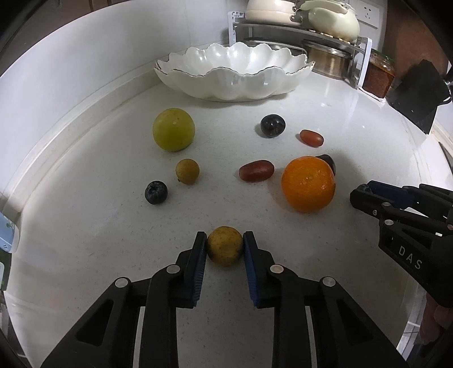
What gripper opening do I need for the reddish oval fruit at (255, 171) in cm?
1.8 centimetres
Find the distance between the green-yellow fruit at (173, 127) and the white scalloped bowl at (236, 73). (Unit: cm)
Close to 9.5 centimetres.
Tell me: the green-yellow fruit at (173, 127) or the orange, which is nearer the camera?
the orange
